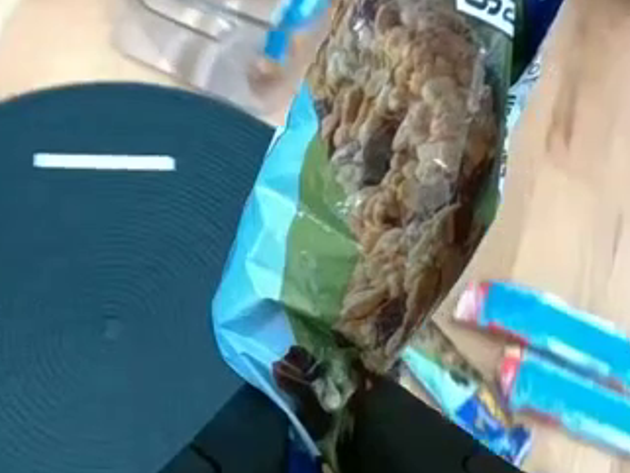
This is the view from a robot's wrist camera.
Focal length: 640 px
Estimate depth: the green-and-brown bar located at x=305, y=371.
8.3 centimetres
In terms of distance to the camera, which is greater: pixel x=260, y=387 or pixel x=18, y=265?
pixel x=18, y=265
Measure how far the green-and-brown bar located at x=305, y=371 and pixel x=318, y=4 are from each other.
47.1 centimetres
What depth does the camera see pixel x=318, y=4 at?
51.1 centimetres
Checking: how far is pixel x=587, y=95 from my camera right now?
56.1 centimetres
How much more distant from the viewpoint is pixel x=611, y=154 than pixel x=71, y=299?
14.1 centimetres
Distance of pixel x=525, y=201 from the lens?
50.6 centimetres
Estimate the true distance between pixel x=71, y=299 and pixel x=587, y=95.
44.0 centimetres
